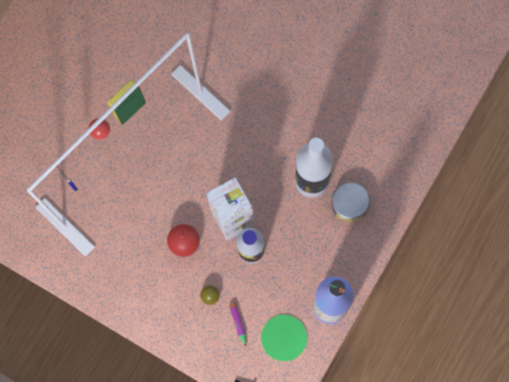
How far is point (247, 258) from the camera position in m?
2.364

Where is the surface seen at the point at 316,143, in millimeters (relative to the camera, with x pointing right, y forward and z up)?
(123, 2173, 93)

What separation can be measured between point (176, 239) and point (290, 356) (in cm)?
35.1

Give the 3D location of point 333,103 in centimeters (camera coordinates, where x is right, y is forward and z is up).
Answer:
(18.0, 250.5, 19.8)

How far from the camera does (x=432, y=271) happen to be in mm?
3061

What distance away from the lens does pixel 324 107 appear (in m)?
2.504

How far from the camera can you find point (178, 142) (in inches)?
98.15

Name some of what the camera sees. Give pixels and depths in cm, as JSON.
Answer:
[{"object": "bottle", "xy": [313, 168], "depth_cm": 225.1}, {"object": "ball", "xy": [100, 130], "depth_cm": 213.2}]

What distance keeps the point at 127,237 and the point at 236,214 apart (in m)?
0.323

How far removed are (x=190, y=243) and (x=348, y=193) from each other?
363 mm

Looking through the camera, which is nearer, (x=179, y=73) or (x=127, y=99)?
(x=127, y=99)

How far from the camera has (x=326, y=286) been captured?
2.188 meters

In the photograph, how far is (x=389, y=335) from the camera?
3024 millimetres

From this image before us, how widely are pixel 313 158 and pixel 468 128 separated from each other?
3.486ft

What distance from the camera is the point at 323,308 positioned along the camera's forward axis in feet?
7.246

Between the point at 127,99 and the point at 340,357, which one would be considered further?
the point at 340,357

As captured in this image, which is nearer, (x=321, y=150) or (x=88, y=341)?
(x=321, y=150)

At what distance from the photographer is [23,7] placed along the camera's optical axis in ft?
8.449
